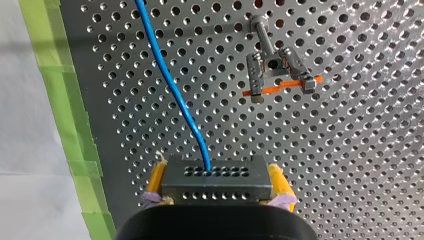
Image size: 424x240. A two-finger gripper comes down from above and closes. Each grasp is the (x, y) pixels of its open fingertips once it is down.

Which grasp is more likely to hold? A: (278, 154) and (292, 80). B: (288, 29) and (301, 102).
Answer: B

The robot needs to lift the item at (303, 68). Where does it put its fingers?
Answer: [[274, 45], [277, 93]]

